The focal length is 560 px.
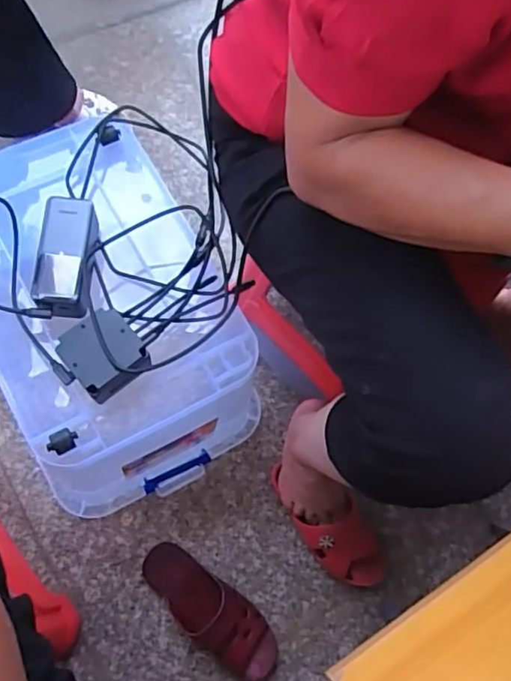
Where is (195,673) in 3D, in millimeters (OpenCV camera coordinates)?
(-84, 465, 745)

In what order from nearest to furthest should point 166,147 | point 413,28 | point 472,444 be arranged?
point 413,28 → point 472,444 → point 166,147

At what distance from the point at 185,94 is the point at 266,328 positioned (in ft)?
1.701

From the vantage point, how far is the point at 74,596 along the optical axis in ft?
2.484

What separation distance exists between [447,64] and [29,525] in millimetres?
751

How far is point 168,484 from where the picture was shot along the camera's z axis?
0.812 m

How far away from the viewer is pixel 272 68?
487mm

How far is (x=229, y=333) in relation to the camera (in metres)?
0.652

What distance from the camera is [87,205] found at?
63.8 cm

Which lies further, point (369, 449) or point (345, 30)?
point (369, 449)

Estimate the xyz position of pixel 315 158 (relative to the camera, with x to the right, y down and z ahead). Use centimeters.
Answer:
(4.0, -12.3, 39.8)

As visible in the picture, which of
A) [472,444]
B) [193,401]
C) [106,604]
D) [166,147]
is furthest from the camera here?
[166,147]

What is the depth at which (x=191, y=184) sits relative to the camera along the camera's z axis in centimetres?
100.9

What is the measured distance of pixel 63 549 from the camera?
2.545ft

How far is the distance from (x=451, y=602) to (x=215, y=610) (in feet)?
1.468

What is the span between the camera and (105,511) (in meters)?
0.800

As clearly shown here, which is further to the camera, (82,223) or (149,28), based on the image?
(149,28)

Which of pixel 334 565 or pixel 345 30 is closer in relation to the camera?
pixel 345 30

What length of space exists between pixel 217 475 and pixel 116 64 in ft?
2.541

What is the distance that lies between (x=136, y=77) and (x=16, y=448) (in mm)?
699

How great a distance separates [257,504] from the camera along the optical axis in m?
0.839

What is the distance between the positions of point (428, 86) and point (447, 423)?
0.725ft

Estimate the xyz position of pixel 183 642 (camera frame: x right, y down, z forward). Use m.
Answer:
(-0.102, 0.426, 0.757)
